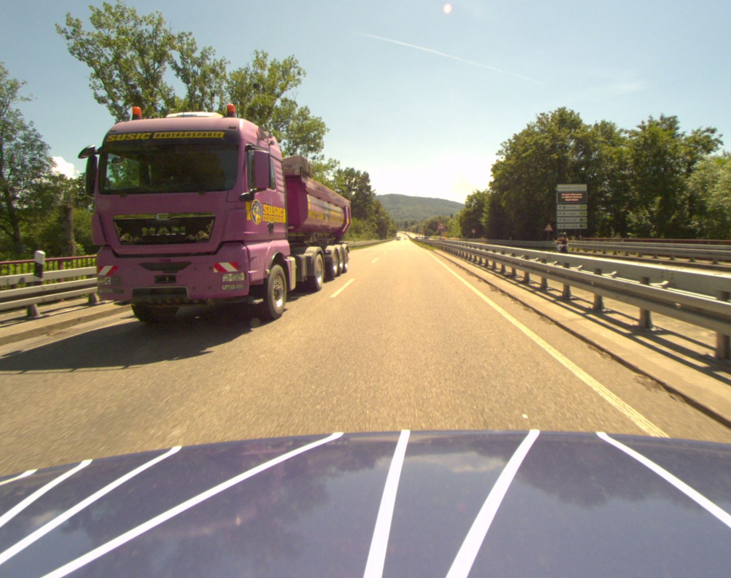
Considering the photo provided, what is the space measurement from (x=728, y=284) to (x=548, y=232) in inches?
1156

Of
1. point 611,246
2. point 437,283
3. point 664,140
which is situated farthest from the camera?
point 664,140

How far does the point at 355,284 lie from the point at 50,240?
7076cm

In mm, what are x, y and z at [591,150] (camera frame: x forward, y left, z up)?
(34552, -22731, 13695)

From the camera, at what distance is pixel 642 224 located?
28277 millimetres

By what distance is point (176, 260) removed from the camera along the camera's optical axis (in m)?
6.20

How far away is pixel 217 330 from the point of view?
755 cm

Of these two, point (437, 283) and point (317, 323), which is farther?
point (437, 283)

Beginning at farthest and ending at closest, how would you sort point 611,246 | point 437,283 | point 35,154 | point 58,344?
1. point 35,154
2. point 611,246
3. point 437,283
4. point 58,344

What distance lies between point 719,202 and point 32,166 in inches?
2592

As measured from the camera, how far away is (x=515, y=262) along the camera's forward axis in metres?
11.5

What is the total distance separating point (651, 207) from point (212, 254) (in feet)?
117

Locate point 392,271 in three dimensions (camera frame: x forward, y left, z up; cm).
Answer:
(1702, -127, 83)

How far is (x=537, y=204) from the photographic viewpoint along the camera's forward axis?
42374 millimetres

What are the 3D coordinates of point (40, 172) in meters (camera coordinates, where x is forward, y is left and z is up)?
(45.13, 35.62, 13.14)

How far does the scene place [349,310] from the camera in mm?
8720

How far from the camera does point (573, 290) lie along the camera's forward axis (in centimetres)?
670

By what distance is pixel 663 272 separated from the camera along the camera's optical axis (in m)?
15.2

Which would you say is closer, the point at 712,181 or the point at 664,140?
the point at 712,181

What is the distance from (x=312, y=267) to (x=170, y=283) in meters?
4.55

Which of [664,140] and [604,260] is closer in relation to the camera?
[604,260]

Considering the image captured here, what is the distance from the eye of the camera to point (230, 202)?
32.6 feet

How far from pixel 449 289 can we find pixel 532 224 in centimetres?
3826
